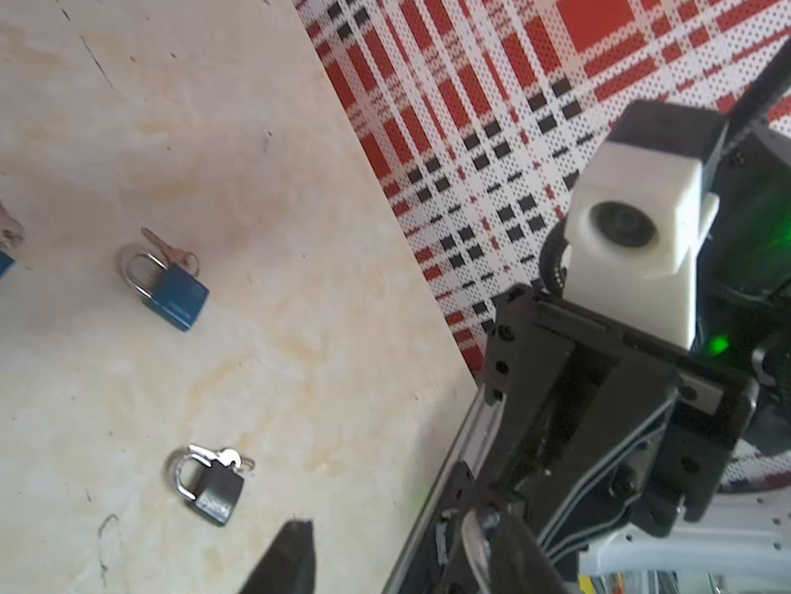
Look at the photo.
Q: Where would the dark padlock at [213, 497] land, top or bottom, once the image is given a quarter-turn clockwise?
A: top
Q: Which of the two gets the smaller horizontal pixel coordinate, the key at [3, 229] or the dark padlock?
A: the key
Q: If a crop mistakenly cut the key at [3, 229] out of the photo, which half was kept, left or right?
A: right
